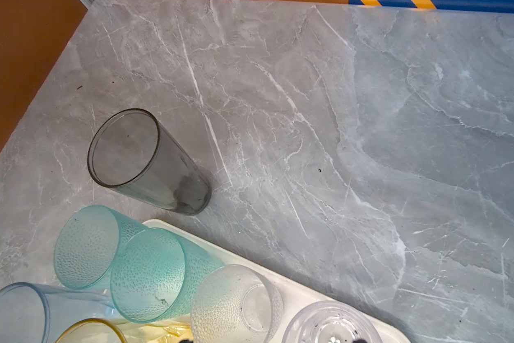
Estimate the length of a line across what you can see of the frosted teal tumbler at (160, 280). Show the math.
True span ≈ 8.3 cm
Opposite edges: (120, 252), (191, 302)
Span in pixels = √((191 - 120)² + (302 - 252)²) = 87 px
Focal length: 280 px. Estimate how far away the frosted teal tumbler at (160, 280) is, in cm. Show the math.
Depth = focal length × true span / span in pixels = 280 × 8.3 / 87 = 26.7 cm
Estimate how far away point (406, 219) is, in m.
0.327
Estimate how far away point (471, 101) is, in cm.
35.4
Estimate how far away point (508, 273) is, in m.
0.288
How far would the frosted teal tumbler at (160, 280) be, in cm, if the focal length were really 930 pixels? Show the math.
Depth = focal length × true span / span in pixels = 930 × 8.3 / 87 = 88.7 cm
